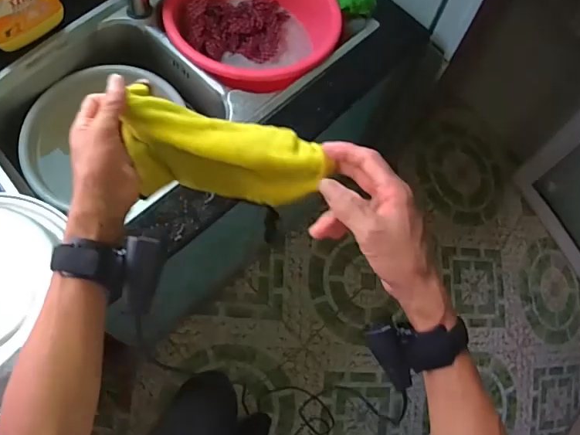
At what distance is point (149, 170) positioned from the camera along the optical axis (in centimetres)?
46.2

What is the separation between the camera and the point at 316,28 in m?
0.891

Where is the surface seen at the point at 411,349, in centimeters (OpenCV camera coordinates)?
(11.6, 11.4, 40.9)

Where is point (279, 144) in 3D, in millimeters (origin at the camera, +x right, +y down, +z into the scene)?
(-8, -69, 450)

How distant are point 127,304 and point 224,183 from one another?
0.162 m

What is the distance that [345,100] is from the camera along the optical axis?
2.853ft

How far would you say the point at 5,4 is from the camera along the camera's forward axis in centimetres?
63.7

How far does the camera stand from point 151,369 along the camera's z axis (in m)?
1.332

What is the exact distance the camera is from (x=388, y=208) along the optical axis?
1.312ft

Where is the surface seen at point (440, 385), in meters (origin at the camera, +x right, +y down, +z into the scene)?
(0.142, 0.140, 0.386)

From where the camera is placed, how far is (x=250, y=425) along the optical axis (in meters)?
1.281

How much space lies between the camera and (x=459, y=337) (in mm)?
386

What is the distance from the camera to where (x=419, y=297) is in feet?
1.270
